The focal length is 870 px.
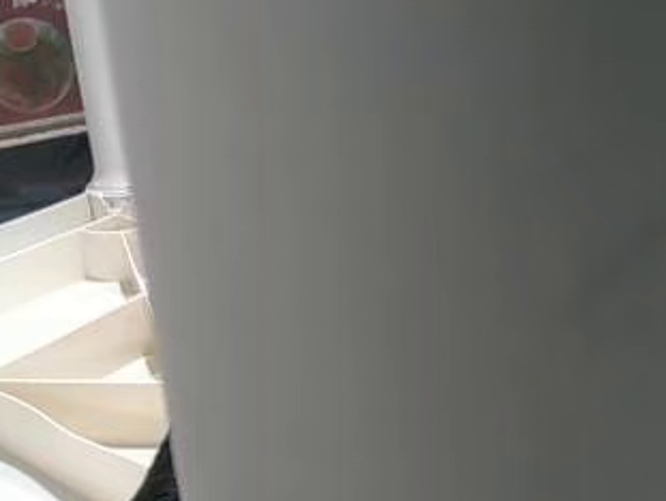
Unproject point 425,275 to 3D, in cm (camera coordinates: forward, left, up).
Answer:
(5.0, -0.5, -0.1)

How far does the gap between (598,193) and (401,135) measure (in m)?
0.011

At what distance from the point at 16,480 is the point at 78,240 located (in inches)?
6.76

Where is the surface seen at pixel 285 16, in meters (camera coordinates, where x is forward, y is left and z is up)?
(0.049, 0.003, 0.013)

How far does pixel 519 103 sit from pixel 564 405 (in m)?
0.018

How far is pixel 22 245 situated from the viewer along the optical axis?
0.444 meters

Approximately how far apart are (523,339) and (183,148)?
24mm

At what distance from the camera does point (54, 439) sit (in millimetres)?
276

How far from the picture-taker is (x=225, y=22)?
0.167 ft

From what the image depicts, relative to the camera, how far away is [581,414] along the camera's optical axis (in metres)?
0.052

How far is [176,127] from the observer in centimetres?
5.6

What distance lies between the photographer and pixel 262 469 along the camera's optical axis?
0.197 ft

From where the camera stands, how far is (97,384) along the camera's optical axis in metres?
0.282

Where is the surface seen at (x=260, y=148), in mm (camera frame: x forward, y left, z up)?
(52, 4, 6)

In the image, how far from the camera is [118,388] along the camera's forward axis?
0.282 metres

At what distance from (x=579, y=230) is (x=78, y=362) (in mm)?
299

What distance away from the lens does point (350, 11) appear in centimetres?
4.8
